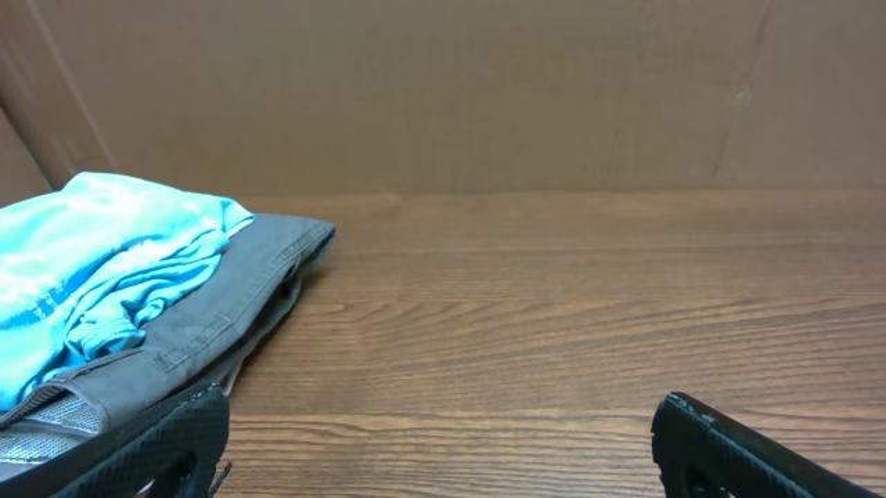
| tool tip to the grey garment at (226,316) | 25 centimetres. |
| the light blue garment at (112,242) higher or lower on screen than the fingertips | Higher. |
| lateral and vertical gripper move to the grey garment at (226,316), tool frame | Left: 15 centimetres / down: 10 centimetres. |
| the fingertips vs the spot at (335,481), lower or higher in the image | Higher. |
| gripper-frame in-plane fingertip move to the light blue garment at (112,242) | Left: 23 centimetres / down: 6 centimetres. |
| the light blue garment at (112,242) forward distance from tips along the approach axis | 21 centimetres. |
